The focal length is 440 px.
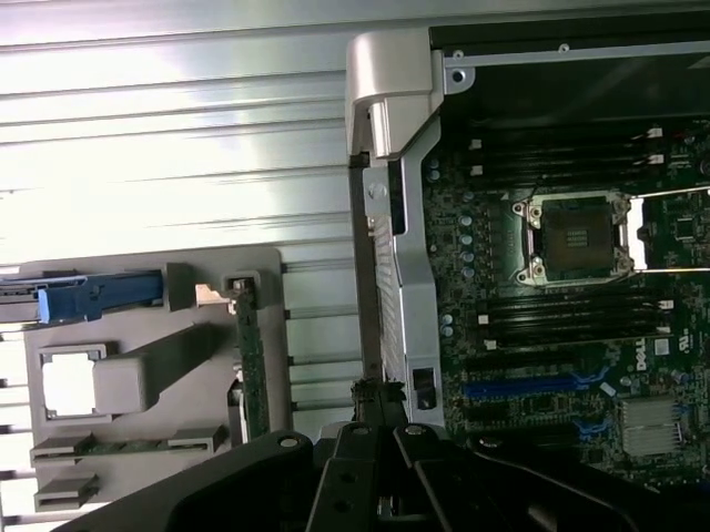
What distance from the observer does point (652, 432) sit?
35.2cm

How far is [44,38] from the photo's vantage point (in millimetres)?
360

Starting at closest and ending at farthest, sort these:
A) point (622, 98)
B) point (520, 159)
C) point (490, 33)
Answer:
1. point (490, 33)
2. point (622, 98)
3. point (520, 159)

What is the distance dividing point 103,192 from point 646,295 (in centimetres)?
45.6

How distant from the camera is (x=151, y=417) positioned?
0.363m

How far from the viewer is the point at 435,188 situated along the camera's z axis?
34.8cm

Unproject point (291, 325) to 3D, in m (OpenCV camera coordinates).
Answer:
(-0.053, 0.045, 0.369)

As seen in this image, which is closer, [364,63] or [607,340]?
[364,63]

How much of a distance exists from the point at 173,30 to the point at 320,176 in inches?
6.75

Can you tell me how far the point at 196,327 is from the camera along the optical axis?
0.344 metres

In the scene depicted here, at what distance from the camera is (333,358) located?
37.0cm

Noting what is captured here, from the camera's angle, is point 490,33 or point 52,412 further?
point 52,412

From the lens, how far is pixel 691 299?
13.97 inches

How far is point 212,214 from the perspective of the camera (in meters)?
0.365

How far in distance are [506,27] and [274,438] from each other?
0.652 ft

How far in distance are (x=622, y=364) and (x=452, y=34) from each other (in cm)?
30.0

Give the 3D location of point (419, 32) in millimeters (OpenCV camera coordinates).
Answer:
(30, -109, 197)

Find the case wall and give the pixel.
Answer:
(391,277)
